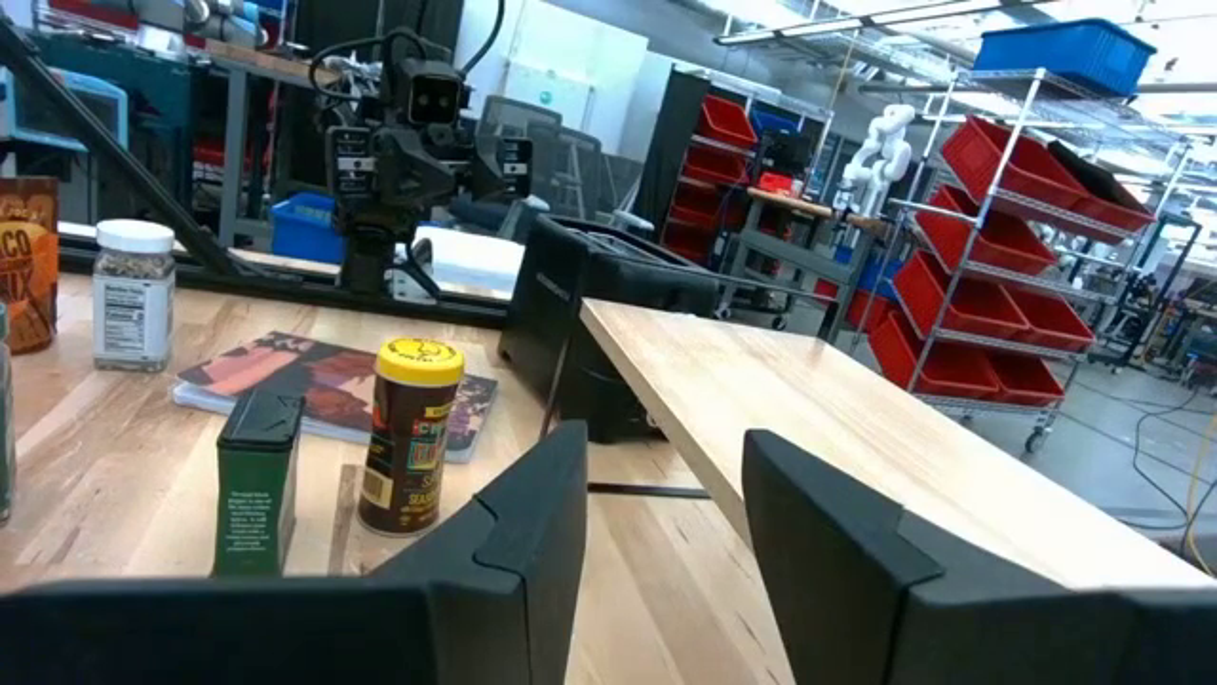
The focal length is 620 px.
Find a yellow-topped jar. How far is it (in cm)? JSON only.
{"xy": [421, 364], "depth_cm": 33.5}
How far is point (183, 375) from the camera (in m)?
0.448
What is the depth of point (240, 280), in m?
0.660
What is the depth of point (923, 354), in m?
2.835
